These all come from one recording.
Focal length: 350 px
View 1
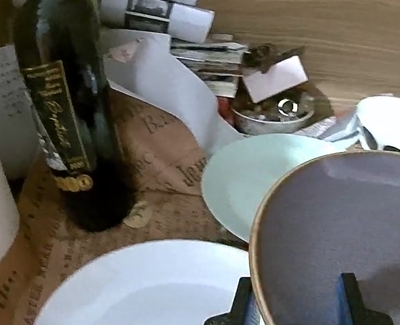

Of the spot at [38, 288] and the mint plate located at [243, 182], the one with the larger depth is the mint plate located at [243, 182].
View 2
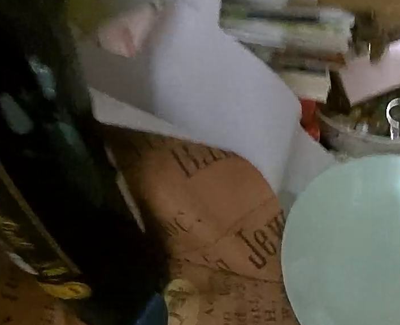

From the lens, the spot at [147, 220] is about 193 mm away.
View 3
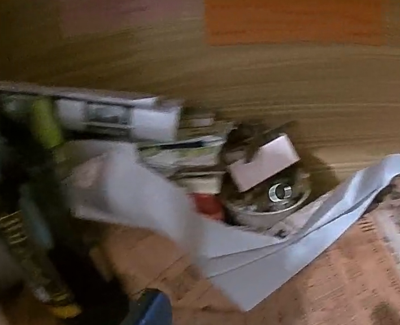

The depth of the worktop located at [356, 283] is 303 mm.
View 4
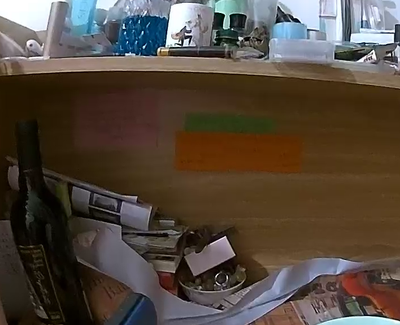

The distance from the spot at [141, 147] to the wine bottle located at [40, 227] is 251 mm.
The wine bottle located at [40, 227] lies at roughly 355 mm from the camera.
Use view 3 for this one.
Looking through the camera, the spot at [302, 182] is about 395 mm away.
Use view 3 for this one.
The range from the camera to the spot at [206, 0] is 369 mm.
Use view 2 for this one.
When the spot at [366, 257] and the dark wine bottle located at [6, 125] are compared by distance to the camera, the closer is the dark wine bottle located at [6, 125].
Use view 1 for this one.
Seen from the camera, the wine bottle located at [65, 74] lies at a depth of 244 mm.
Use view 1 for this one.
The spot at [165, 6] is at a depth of 311 mm.
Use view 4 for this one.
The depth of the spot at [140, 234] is 479 mm.
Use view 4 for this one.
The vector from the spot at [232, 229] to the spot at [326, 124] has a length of 238 mm.
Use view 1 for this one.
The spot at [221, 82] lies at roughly 376 mm from the camera.
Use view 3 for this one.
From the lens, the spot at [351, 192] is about 393 mm away.
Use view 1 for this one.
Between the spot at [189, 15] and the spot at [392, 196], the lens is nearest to the spot at [392, 196].
